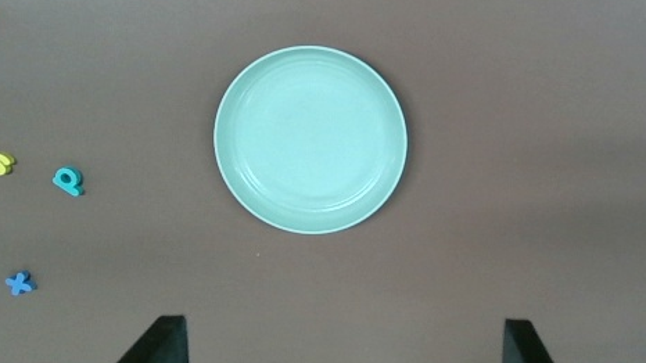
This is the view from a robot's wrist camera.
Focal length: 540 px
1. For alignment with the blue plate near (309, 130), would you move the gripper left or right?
left
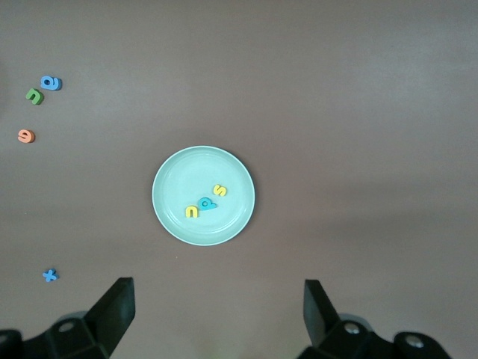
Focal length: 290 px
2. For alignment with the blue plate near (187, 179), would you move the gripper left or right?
left
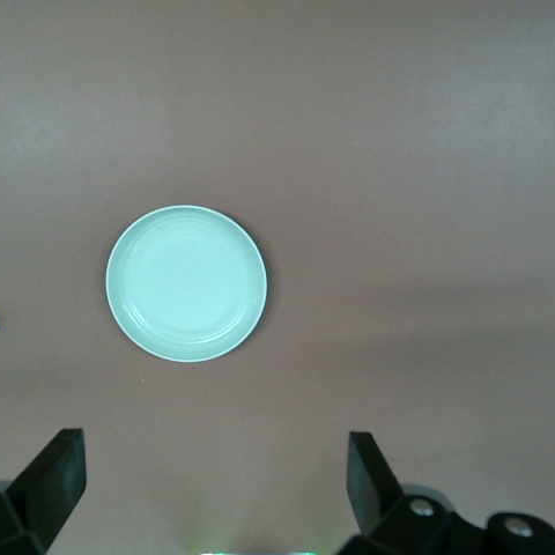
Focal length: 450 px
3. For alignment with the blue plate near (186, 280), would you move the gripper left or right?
left
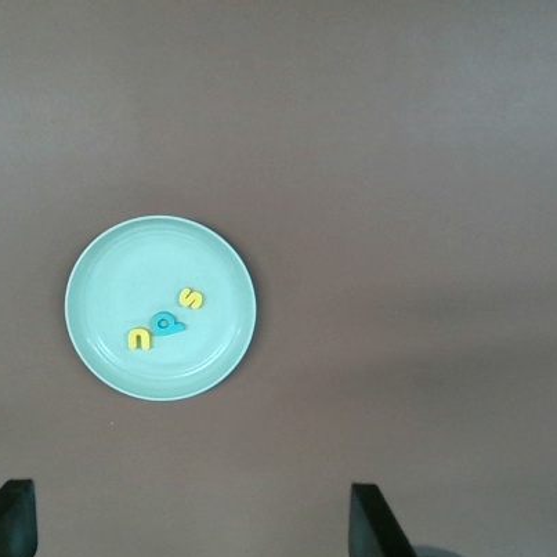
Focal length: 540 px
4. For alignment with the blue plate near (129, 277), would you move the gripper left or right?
left
